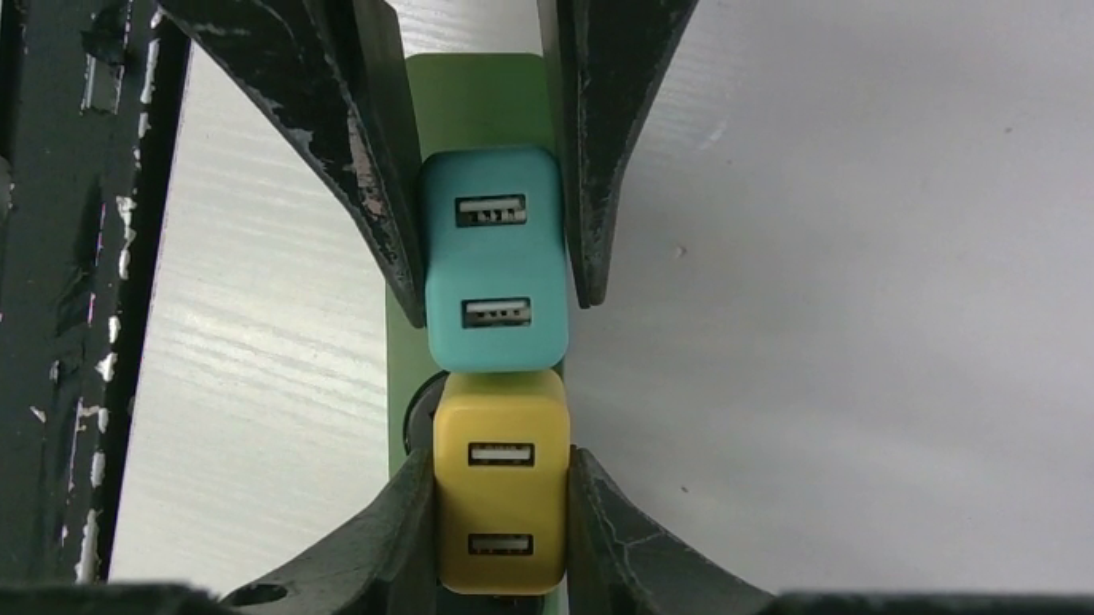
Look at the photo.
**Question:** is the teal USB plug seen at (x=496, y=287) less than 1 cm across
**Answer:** no

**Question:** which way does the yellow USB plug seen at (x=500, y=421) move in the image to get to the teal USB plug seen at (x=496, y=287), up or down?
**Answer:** up

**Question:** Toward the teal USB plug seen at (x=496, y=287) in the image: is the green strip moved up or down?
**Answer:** down

